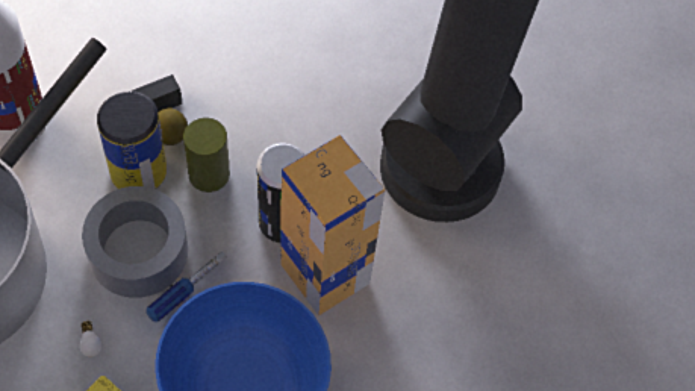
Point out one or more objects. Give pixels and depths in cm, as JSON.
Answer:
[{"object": "cylinder", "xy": [206, 155], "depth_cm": 125.3}]

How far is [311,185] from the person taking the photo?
3.592ft

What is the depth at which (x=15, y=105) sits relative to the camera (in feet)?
4.17

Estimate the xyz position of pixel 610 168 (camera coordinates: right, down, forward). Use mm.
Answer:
(296, -31, 1369)

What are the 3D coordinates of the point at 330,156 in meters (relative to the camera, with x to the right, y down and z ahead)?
(-0.016, -0.036, 1.111)

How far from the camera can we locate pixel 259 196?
48.52 inches

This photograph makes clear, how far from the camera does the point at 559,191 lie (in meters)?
1.35

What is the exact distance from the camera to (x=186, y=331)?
3.967 ft

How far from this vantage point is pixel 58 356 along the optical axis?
1225 millimetres

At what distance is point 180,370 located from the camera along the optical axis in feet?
3.95

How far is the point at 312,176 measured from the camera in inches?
43.29
